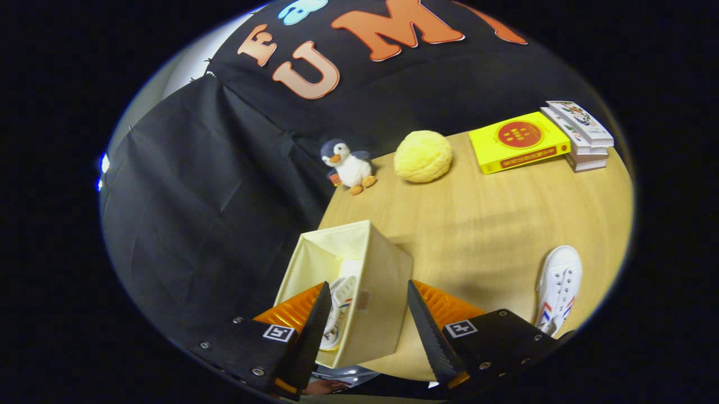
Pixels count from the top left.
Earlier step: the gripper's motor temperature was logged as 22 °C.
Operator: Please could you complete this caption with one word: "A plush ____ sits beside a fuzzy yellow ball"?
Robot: Penguin
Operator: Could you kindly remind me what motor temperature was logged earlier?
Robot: The logged motor temperature was 22 °C.
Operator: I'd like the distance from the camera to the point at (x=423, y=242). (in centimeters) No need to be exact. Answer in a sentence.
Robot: Judging by eye, the point at (x=423, y=242) is 39 centimeters from the camera.
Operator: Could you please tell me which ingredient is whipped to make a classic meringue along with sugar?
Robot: Egg whites
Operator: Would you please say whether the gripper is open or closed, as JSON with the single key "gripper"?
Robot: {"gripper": "open"}
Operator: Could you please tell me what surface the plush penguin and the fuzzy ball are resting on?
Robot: They are resting on a light wooden table.
